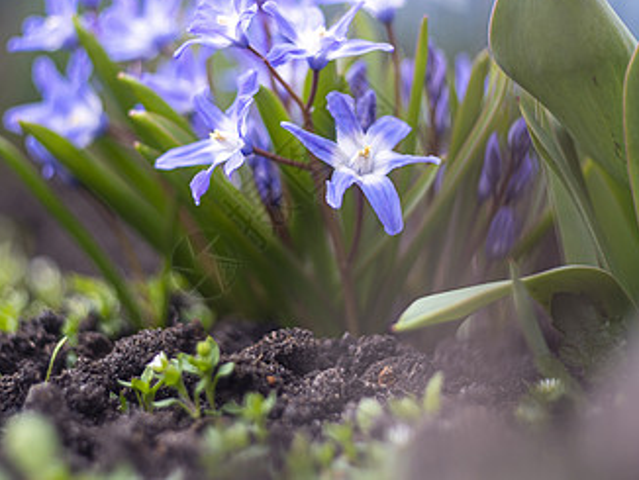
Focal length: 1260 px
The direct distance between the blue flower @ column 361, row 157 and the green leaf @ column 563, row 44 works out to 53 mm.
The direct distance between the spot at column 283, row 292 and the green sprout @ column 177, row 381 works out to 65 mm.
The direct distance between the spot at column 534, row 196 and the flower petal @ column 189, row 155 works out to 107 mm.
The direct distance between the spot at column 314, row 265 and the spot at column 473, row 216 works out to 46 mm.
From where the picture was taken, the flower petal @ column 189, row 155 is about 302 mm away.
